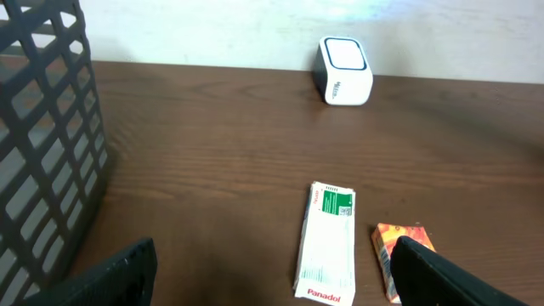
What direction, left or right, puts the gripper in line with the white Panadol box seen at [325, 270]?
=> right
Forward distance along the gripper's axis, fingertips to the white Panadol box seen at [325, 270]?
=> about 0.111 m
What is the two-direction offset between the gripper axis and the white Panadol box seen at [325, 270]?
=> right 0.049 m, down 0.138 m
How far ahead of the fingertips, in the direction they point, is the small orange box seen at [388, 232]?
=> about 0.152 m
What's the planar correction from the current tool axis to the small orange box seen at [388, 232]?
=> right 0.120 m, down 0.128 m
